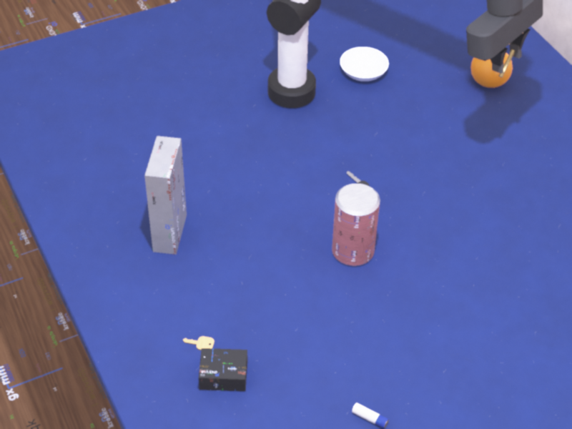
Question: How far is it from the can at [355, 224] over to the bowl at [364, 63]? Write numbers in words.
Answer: fifty centimetres

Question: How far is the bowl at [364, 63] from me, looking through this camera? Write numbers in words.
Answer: two hundred four centimetres

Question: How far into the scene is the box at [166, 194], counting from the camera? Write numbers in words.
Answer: one hundred sixty-three centimetres

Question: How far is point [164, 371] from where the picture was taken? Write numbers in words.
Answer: one hundred fifty-eight centimetres

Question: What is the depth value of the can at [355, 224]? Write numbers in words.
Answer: one hundred sixty-four centimetres

